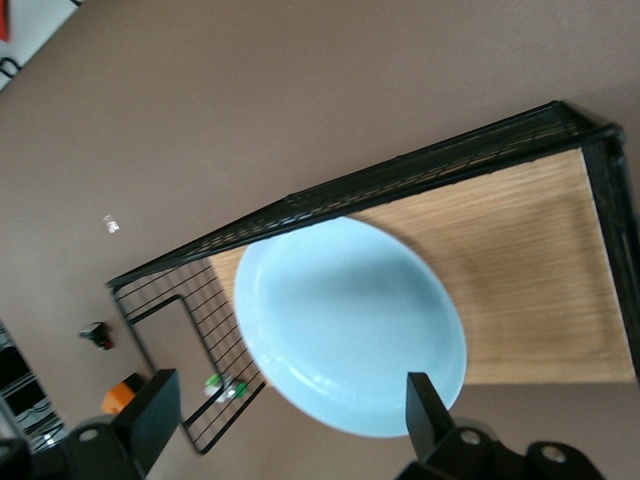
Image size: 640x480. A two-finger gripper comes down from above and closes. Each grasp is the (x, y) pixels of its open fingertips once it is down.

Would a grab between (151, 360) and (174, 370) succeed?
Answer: No

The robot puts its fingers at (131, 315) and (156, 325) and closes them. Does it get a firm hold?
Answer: Yes

